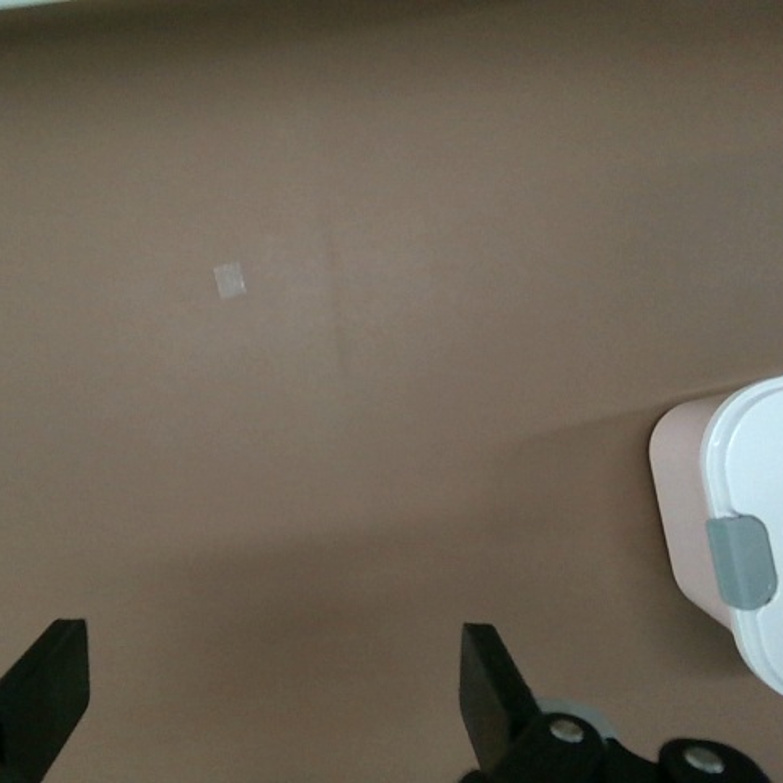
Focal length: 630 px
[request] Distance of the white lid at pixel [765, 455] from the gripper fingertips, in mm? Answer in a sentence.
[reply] The white lid at pixel [765, 455] lies roughly 425 millimeters from the fingertips.
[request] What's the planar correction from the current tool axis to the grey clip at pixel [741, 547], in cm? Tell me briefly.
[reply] Shift 30.6 centimeters right and 6.5 centimeters down.
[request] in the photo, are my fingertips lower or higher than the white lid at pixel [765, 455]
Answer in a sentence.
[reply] In the photo, the fingertips appear lower than the white lid at pixel [765, 455].
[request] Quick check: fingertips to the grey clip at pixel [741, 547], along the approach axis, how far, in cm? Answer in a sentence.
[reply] Only counting the approach direction, the grey clip at pixel [741, 547] is forward of the fingertip plane by 26.9 centimeters.
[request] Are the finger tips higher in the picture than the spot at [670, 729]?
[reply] Yes.
